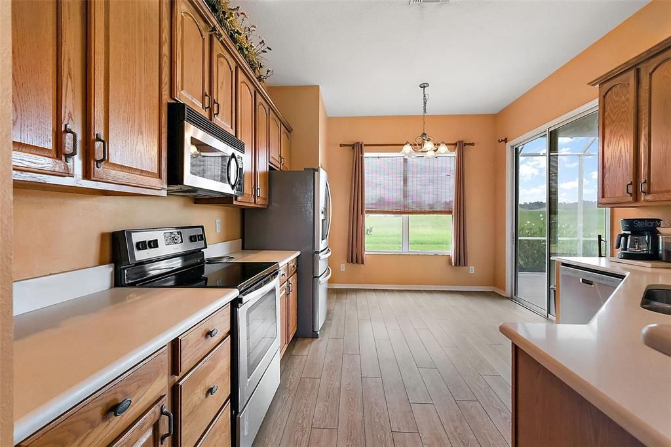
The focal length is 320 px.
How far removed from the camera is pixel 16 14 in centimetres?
78

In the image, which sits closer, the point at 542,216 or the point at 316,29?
the point at 316,29

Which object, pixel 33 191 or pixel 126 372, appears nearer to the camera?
pixel 126 372

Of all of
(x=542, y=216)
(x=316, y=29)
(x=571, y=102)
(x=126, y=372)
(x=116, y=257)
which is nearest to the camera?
(x=126, y=372)

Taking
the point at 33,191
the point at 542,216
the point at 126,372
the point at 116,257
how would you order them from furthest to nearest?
the point at 542,216 → the point at 116,257 → the point at 33,191 → the point at 126,372

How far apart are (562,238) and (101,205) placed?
4261 mm

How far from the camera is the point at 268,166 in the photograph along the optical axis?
317 centimetres

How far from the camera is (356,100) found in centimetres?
454

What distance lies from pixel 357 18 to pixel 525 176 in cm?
318

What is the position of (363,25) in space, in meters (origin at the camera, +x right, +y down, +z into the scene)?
(0.25, -1.75, 2.82)

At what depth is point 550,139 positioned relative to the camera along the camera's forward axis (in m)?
3.82

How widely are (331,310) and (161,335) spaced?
3329 millimetres

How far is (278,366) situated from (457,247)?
3.76m

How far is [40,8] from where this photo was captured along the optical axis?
85cm

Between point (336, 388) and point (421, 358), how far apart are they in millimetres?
886

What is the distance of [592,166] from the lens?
126 inches

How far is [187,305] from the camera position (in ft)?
3.90

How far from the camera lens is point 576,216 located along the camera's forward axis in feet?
11.2

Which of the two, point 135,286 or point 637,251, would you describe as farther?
point 637,251

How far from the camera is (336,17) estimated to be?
271 centimetres

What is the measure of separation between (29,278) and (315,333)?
7.98 feet

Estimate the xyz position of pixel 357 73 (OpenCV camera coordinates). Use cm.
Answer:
(26, -175, 371)

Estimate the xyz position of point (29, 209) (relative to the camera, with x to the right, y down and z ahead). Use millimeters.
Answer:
(-1071, -49, 1116)
